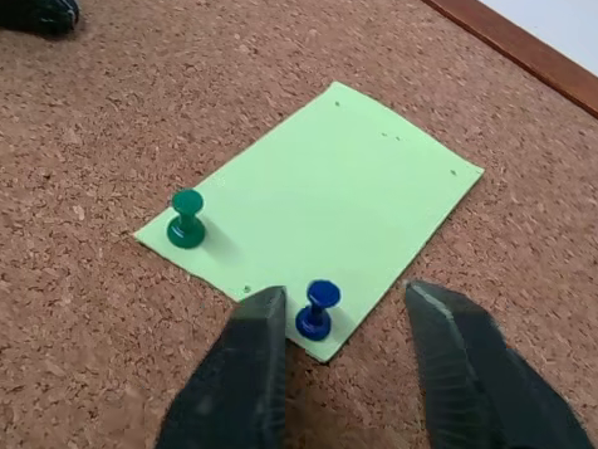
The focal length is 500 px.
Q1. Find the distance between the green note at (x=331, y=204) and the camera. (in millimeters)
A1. 125 mm

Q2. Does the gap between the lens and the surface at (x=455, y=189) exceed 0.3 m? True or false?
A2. false

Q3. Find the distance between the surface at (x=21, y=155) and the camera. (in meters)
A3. 0.122 m

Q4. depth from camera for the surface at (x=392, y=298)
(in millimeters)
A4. 111 mm

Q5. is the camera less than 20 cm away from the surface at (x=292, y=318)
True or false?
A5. true

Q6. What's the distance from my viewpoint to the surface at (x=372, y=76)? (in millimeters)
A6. 160 mm

